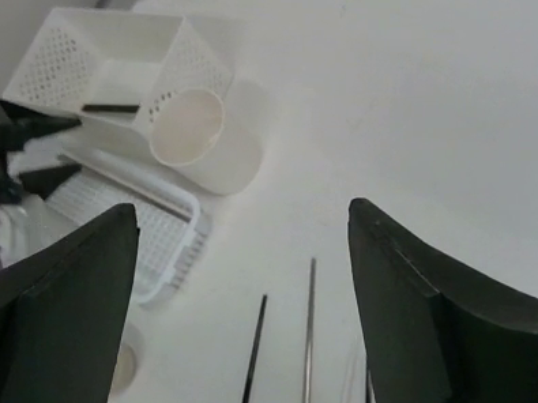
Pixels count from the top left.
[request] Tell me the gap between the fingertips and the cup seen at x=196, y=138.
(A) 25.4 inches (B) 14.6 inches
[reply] (B) 14.6 inches
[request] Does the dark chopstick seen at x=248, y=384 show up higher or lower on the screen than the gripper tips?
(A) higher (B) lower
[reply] (B) lower
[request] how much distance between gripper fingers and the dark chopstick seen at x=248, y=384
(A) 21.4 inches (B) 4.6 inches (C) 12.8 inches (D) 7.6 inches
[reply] (C) 12.8 inches
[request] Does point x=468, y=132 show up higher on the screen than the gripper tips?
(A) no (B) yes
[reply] (B) yes
